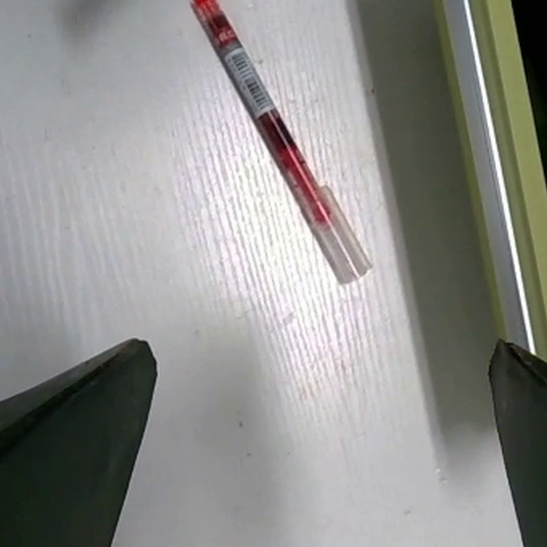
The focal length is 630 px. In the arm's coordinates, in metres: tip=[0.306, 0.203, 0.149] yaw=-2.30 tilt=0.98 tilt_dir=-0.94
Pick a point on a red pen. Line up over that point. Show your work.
Red pen: pixel (345, 254)
Where the gripper would land: (243, 341)
Offset right in the picture ≈ 0.045 m
Offset up in the picture ≈ 0.039 m
Picture right, in the arm's axes = (cos(yaw), sin(yaw)) = (cos(-2.30), sin(-2.30)) = (-0.666, -0.746)
Picture up, in the arm's axes = (-sin(yaw), cos(yaw)) = (0.746, -0.666)
Move = offset right × picture right + offset up × picture up = 0.045 × (-0.666, -0.746) + 0.039 × (0.746, -0.666) = (-0.001, -0.060) m
Goal = tip + move = (0.306, 0.203) + (-0.001, -0.060) = (0.305, 0.143) m
Distance to move = √((-0.001)² + (-0.060)²) = 0.060 m
Lined up before the move (within 0.02 m)? 0.060 ≥ 0.02, so no
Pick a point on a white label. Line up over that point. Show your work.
White label: pixel (238, 65)
Where the gripper would land: (243, 341)
Offset right in the picture ≈ -0.005 m
Offset up in the picture ≈ 0.119 m
Picture right, in the arm's axes = (cos(yaw), sin(yaw)) = (cos(-2.30), sin(-2.30)) = (-0.666, -0.746)
Picture up, in the arm's axes = (-sin(yaw), cos(yaw)) = (0.746, -0.666)
Move = offset right × picture right + offset up × picture up = -0.005 × (-0.666, -0.746) + 0.119 × (0.746, -0.666) = (0.092, -0.076) m
Goal = tip + move = (0.306, 0.203) + (0.092, -0.076) = (0.398, 0.127) m
Distance to move = √(0.092² + (-0.076)²) = 0.119 m
Lined up before the move (within 0.02 m)? 0.119 ≥ 0.02, so no
